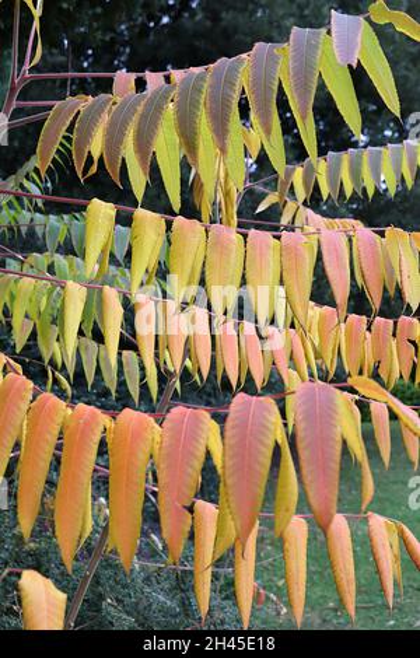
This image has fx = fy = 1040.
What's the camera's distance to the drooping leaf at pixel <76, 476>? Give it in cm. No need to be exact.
The drooping leaf at pixel <76, 476> has a depth from the camera of 68 cm.
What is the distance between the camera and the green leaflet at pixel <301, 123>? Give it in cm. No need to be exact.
The green leaflet at pixel <301, 123> sits 80 cm from the camera.
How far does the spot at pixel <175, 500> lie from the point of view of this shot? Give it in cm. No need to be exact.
Looking through the camera, the spot at pixel <175, 500> is about 64 cm away.
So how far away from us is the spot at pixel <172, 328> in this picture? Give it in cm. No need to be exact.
The distance from the camera to the spot at pixel <172, 328> is 94 cm.
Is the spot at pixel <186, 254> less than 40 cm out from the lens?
No
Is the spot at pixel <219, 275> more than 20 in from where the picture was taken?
Yes
